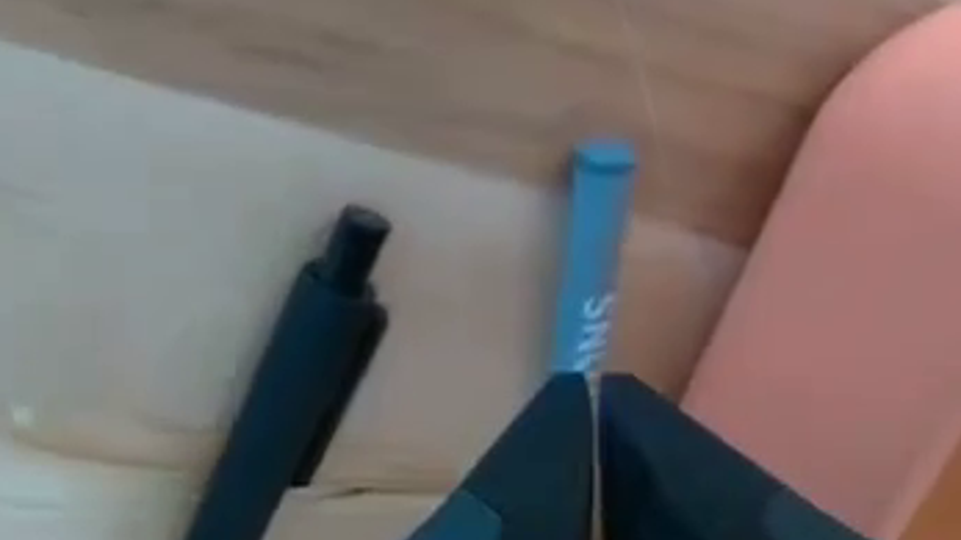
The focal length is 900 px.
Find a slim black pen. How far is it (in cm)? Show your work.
Pixel: (281, 408)
Edges: (243, 393), (332, 432)
Size in the image = sqrt((332 - 243)**2 + (432 - 393)**2) = 97 px
Physical size ~ 1.3 cm
Distance from the camera = focal length * physical size / size in the image = 900 * 1.3 / 97 = 12.1 cm
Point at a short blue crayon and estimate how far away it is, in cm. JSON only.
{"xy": [588, 270], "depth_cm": 12.9}
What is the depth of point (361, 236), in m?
0.11
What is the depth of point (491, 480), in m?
0.08
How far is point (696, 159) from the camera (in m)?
0.13
